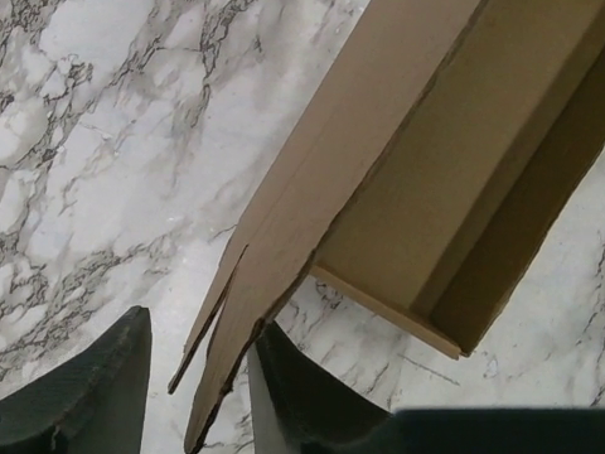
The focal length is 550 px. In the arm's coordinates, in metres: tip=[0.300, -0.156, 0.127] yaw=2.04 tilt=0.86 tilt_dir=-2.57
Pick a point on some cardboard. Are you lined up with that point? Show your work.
Cardboard: at (514, 37)
Spot straight below the gripper: (233, 286)
Gap right in the picture ≈ 0.125 m
Gap up in the picture ≈ 0.112 m
Picture right, in the arm's axes = (cos(yaw), sin(yaw)) = (cos(2.04), sin(2.04)) = (-0.452, 0.892)
Picture up, in the arm's axes = (-sin(yaw), cos(yaw)) = (-0.892, -0.452)
Move = gap right × picture right + gap up × picture up = 0.125 × (-0.452, 0.892) + 0.112 × (-0.892, -0.452) = (-0.156, 0.061) m
Goal = tip + move = (0.300, -0.156) + (-0.156, 0.061) = (0.144, -0.095) m
Distance to move = √((-0.156)² + 0.061²) = 0.168 m
Lined up (within 0.02 m)? 0.168 ≥ 0.02, so no
